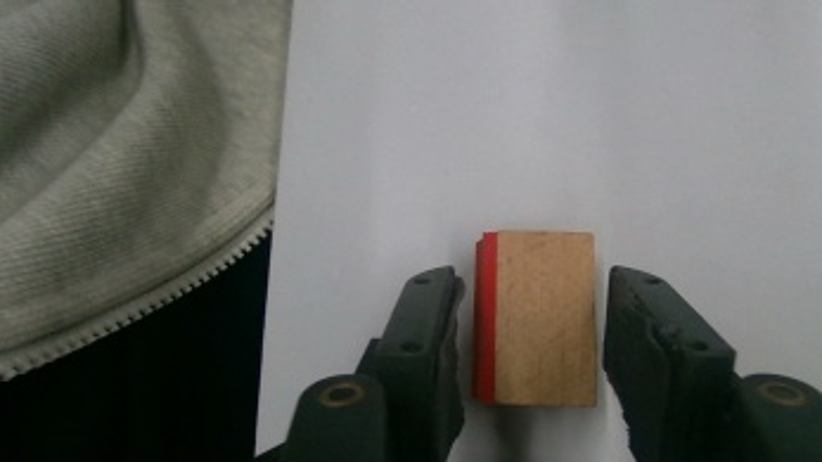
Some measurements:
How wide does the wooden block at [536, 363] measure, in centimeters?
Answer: around 2.3 cm
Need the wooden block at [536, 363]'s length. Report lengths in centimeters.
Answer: around 3.4 cm
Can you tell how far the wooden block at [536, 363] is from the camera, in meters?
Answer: around 0.103 m
